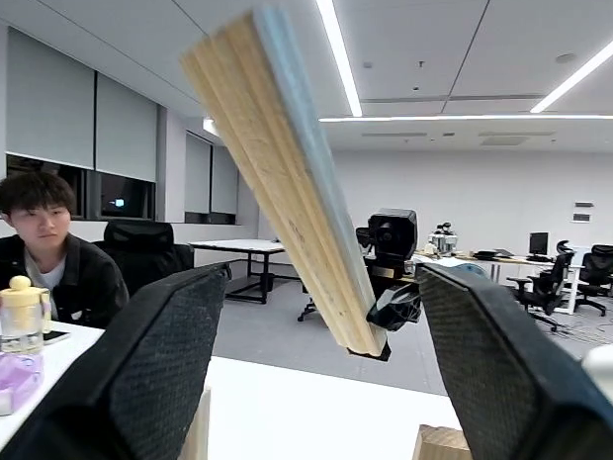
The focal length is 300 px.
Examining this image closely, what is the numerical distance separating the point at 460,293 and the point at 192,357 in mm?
67

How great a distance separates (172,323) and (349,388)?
65.2 centimetres

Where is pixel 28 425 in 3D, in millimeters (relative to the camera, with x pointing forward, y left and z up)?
(41, 39, -28)

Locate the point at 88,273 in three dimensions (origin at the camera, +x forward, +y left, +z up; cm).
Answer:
(102.1, 73.3, -14.8)

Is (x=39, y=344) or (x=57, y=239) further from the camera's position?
(x=57, y=239)

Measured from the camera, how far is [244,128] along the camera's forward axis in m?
0.157

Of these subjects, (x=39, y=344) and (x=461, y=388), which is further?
(x=39, y=344)

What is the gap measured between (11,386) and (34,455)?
0.686m

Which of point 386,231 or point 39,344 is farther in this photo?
point 39,344

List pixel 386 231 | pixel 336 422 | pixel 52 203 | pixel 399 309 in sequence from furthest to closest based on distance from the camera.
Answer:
pixel 52 203, pixel 336 422, pixel 386 231, pixel 399 309

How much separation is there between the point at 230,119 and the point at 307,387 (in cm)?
60.1

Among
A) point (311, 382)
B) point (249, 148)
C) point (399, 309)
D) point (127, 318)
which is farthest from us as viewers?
point (311, 382)

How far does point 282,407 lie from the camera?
54.5cm

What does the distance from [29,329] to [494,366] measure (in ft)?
3.060

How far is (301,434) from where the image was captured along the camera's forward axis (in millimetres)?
478

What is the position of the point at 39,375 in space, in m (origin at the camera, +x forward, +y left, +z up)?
(0.541, 0.492, -0.267)

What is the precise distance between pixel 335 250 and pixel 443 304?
116 mm

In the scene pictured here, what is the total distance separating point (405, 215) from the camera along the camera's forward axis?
1.032ft

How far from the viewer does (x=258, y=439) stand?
1.521ft

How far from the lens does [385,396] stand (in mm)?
598

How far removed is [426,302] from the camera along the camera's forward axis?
90mm

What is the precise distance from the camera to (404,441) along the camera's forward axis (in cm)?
47.4

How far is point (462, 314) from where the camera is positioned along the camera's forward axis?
68 mm
